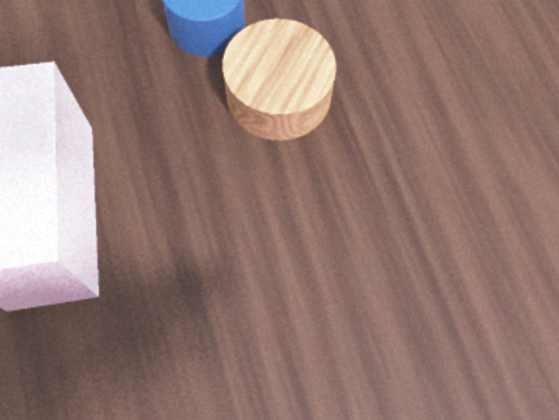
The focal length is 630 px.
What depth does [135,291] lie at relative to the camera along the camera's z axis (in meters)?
0.254

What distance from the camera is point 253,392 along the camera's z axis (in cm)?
24.1

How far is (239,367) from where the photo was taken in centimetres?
24.4

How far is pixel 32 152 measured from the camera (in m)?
0.217

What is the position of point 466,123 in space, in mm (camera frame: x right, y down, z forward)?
(86, -40, 282)

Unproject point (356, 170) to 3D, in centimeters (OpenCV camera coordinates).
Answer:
(3.4, -1.8, 27.3)

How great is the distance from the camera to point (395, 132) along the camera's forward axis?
279 mm

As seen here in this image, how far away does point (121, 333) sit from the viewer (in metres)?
0.248

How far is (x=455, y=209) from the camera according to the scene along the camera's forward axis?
0.267 m

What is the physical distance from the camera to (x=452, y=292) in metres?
0.254

